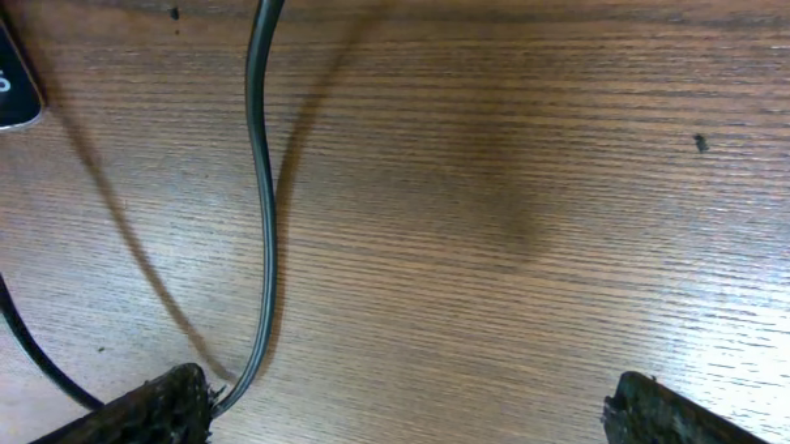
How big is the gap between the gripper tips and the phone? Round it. Looks like 17 cm.
